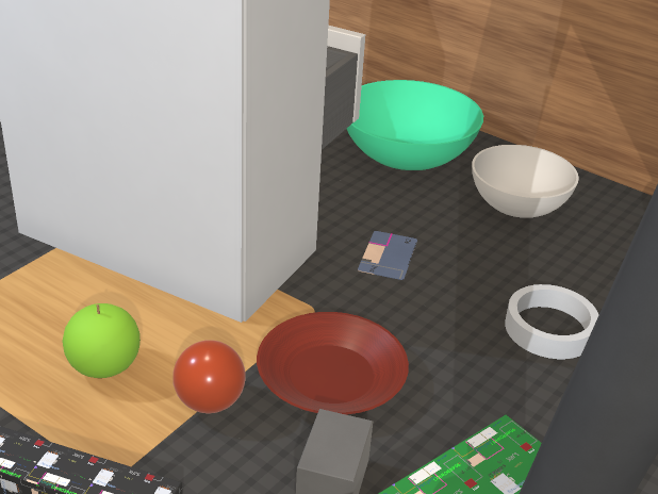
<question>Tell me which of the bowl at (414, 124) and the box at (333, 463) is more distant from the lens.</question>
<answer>The bowl lies farther out.</answer>
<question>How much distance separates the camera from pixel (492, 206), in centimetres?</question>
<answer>I'd say 115.8cm.</answer>
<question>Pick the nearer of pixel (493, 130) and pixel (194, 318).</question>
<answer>I'd say pixel (194, 318).</answer>
